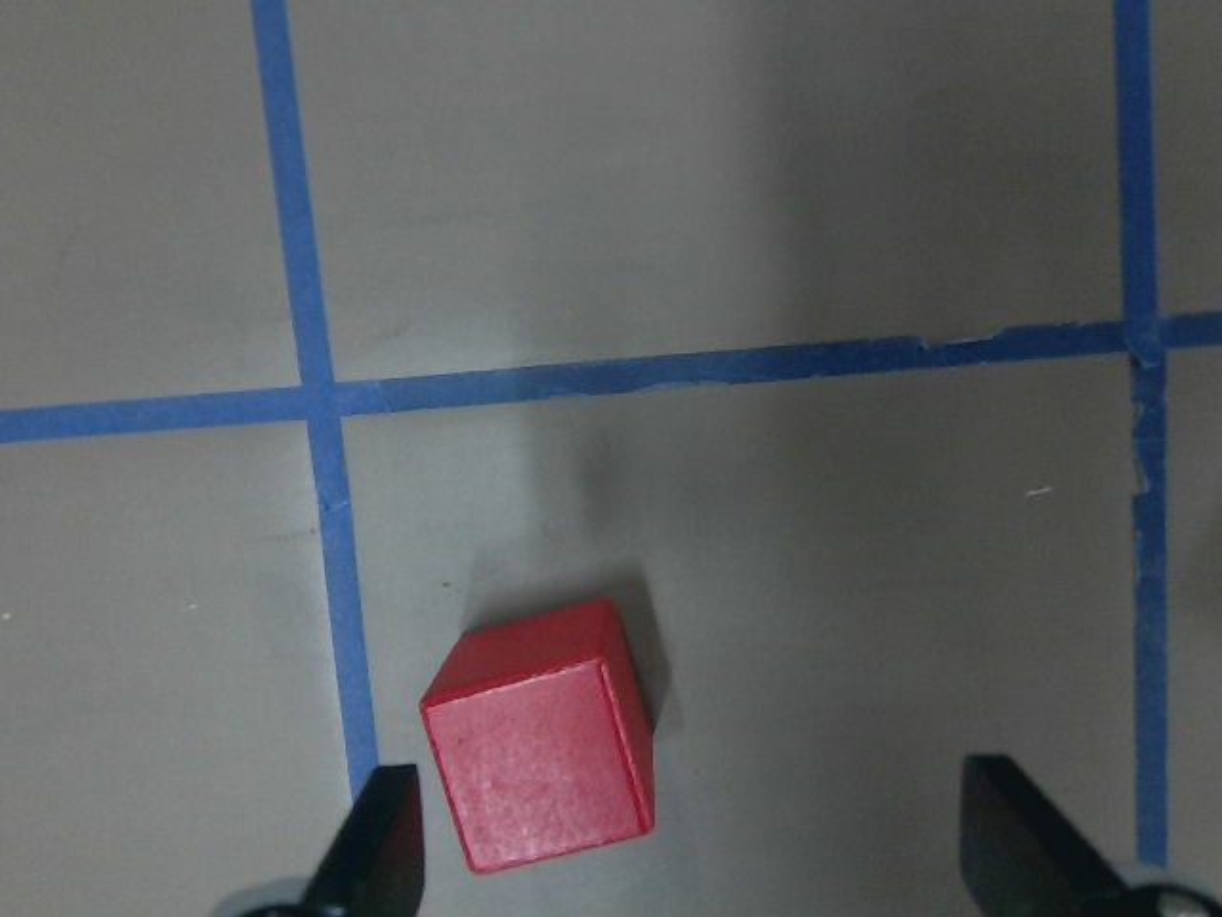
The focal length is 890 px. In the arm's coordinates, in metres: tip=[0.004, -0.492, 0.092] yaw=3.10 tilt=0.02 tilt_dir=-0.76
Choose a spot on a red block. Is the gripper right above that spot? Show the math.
Red block: at (531, 711)
Where the gripper would land: (666, 619)
Offset right in the image ≈ -0.036 m
Offset up in the image ≈ -0.010 m
Image right, in the arm's axes = (cos(yaw), sin(yaw)) = (cos(3.10), sin(3.10)) = (-0.999, 0.042)
Image up, in the arm's axes = (-sin(yaw), cos(yaw)) = (-0.042, -0.999)
Move = offset right · image right + offset up · image up = -0.036 · (-0.999, 0.042) + (-0.010) · (-0.042, -0.999) = (0.036, 0.008) m
New position = tip + move = (0.004, -0.492) + (0.036, 0.008) = (0.040, -0.484) m
Distance to move = √(0.036² + 0.008²) = 0.037 m
Lined up (within 0.02 m)? 0.037 ≥ 0.02, so no
